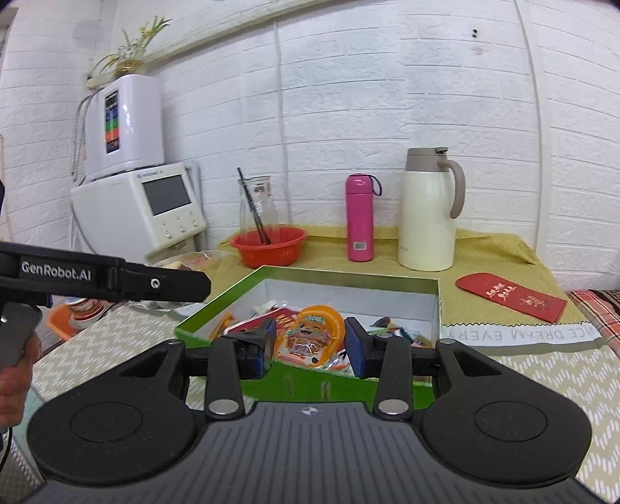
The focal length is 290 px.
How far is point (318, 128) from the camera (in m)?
0.678
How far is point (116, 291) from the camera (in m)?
0.094
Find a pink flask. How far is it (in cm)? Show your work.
Pixel: (360, 217)
Edge pixels: (363, 173), (363, 261)
Apparent size = 261 - 173 = 88 px
Physical size ≈ 20.1 cm
Depth = focal length * physical size / apparent size = 290 * 20.1 / 88 = 66.2 cm
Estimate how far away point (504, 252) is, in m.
0.585
